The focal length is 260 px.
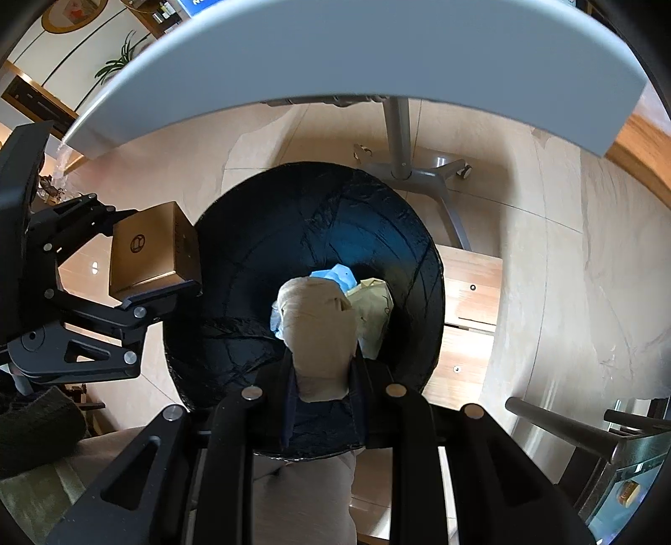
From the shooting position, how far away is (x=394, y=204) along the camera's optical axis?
17.9 cm

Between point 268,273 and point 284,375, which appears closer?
point 284,375

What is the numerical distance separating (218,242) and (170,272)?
119 millimetres

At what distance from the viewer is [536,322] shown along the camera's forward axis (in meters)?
0.652

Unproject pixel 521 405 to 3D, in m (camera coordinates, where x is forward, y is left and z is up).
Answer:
(0.517, -0.571, -0.357)

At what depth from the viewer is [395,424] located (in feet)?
0.219

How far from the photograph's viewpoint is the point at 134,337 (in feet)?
0.348

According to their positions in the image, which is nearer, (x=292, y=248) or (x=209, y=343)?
(x=209, y=343)

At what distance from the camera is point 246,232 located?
10.21 inches

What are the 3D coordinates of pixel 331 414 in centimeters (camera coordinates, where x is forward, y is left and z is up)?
(21.0, -0.7, -11.9)

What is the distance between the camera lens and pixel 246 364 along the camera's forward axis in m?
0.265

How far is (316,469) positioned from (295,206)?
0.395 meters

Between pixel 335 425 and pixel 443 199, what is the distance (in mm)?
725

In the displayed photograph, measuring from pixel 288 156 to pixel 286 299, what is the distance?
1153mm

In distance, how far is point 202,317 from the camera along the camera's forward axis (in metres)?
0.243

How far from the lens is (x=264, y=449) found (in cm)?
6.5

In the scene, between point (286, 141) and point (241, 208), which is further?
point (286, 141)
